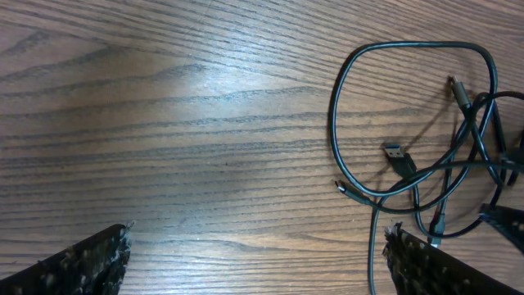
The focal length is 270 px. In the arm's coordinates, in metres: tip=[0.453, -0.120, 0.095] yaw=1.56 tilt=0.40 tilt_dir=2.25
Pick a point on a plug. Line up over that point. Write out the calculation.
Plug: pixel (396, 156)
Where the gripper would land: (217, 167)
Error right in the picture ≈ 0.152 m
Error up in the picture ≈ 0.001 m
Picture right, in the arm's axes = (cos(yaw), sin(yaw)) = (cos(1.56), sin(1.56)) = (0.011, 1.000)
Picture up, in the arm's axes = (-sin(yaw), cos(yaw)) = (-1.000, 0.011)
Move = error right × picture right + error up × picture up = 0.152 × (0.011, 1.000) + 0.001 × (-1.000, 0.011) = (0.001, 0.152) m
Target = tip + move = (0.453, -0.120) + (0.001, 0.152) = (0.454, 0.032) m
Length of the move = √(0.001² + 0.152²) = 0.152 m
Lined up before moving (within 0.02 m)? 0.152 ≥ 0.02, so no
